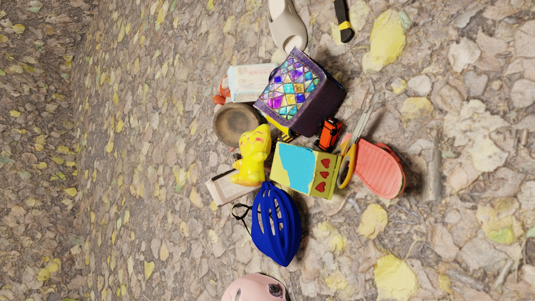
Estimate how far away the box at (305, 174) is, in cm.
104.7
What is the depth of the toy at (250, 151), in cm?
117.0
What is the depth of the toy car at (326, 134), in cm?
104.1
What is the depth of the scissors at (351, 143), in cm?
96.5
